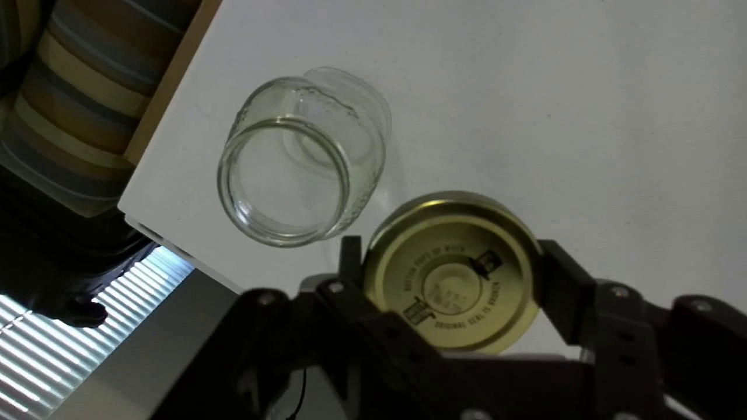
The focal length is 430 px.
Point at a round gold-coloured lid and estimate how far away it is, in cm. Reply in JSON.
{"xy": [452, 255], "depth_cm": 14.7}
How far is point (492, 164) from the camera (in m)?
0.355
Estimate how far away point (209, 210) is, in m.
0.389
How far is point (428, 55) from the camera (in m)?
0.328
